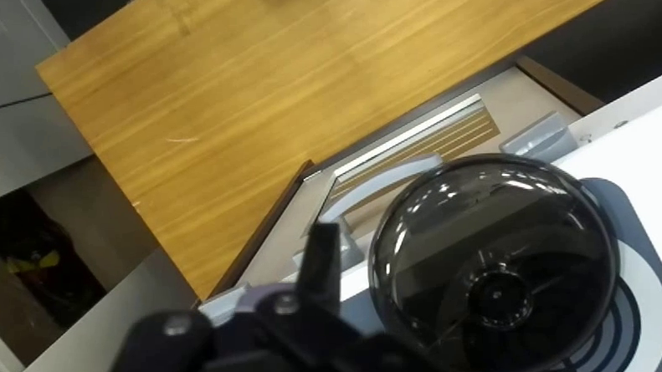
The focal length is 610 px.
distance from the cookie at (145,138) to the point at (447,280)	can't see any cookie
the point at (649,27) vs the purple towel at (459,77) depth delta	purple towel not visible
